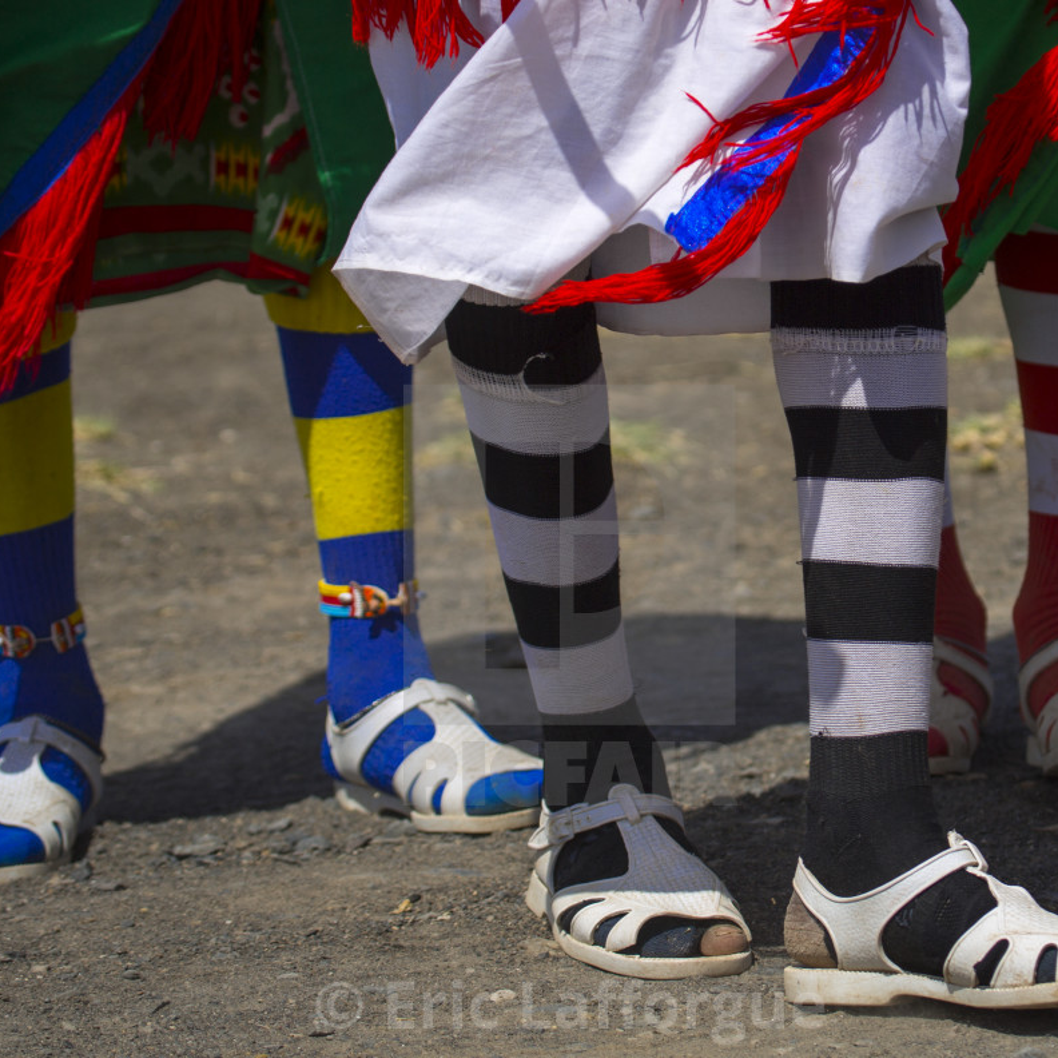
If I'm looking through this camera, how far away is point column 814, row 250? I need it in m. 1.43
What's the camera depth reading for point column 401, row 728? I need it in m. 1.86
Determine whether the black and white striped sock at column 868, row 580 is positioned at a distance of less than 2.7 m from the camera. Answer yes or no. yes
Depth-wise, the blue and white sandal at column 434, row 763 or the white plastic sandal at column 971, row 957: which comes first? white plastic sandal
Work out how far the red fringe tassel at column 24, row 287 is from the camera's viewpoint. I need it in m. 1.71
